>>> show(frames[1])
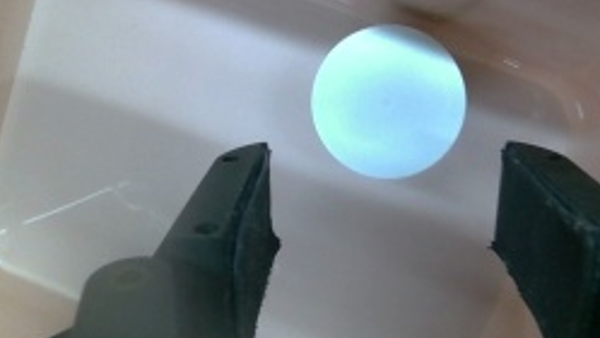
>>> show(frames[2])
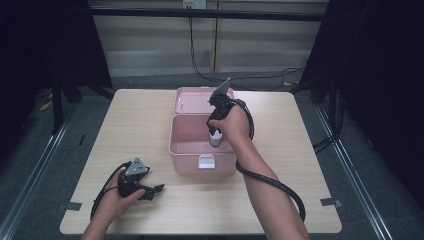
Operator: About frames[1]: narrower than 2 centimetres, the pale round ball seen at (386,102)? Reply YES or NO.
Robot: NO
